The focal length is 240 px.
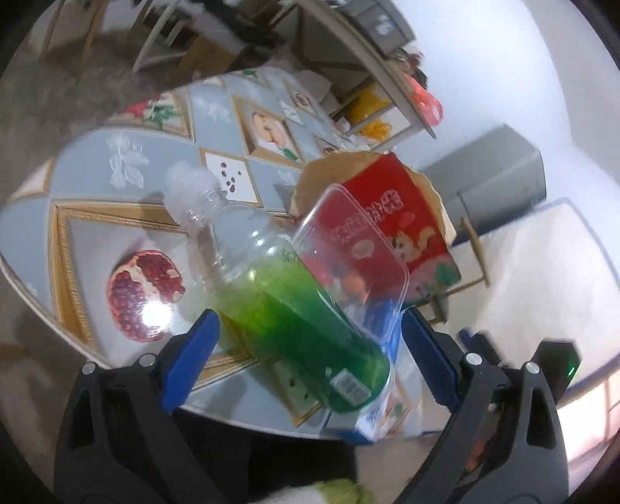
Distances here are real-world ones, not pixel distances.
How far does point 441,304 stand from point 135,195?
1223 millimetres

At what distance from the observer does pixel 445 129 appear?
70.13 inches

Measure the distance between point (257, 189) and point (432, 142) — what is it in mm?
2267

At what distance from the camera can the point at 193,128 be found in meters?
0.209

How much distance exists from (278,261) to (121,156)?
0.506 feet

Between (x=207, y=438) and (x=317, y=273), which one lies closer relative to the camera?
(x=207, y=438)

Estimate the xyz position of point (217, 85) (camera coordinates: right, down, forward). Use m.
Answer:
(-0.139, -0.241, 0.275)

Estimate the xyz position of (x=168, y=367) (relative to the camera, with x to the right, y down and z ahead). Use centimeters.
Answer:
(-5.0, 4.2, 6.5)

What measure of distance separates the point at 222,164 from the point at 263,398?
0.728 ft

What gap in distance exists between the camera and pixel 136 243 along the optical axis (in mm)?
129

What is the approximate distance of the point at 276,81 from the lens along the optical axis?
460 millimetres

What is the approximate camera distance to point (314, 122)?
0.523 metres

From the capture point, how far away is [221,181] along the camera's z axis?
216 millimetres

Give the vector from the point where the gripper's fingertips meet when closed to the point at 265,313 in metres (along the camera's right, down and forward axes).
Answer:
(-0.026, 0.004, 0.003)

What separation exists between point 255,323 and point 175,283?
0.064m

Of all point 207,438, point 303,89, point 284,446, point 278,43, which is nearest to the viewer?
point 207,438

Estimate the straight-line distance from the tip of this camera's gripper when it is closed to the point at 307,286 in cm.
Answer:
1.8

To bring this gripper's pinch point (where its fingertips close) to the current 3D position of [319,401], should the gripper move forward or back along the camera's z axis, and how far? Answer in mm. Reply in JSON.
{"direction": "forward", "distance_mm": 47}

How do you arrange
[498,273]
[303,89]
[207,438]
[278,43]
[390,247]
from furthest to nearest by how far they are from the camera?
[498,273], [278,43], [303,89], [390,247], [207,438]

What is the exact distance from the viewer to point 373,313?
1.002ft

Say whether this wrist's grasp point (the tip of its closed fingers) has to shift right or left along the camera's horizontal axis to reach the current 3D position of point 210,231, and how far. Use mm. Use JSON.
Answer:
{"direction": "left", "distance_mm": 56}

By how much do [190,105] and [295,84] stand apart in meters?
0.479

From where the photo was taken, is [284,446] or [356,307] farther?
[356,307]

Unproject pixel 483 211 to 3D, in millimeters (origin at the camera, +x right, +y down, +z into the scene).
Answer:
(1476, -303, 1638)

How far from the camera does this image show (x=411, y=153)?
2054 mm

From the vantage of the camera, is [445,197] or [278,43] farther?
[445,197]

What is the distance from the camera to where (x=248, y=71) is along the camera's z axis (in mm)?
385
